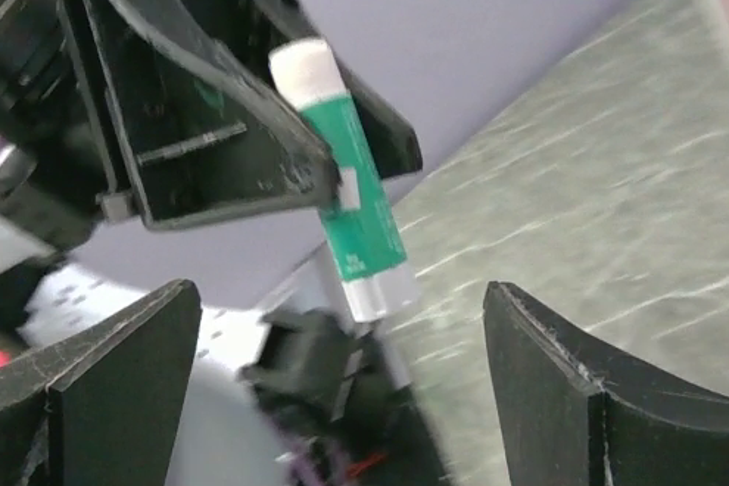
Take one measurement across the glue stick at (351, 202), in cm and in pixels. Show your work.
Actual size ≈ 7.6 cm
Opposite edges: (298, 42), (390, 316)
Size in pixels = √((390 - 298)² + (316 - 42)²) = 289 px
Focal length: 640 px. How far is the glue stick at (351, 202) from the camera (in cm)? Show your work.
Depth = focal length · actual size / size in pixels = 640 · 7.6 / 289 = 16.8 cm
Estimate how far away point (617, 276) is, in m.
0.52
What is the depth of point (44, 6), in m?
0.26
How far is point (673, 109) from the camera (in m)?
0.58
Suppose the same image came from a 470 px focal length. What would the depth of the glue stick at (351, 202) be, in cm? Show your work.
Depth = focal length · actual size / size in pixels = 470 · 7.6 / 289 = 12.4 cm
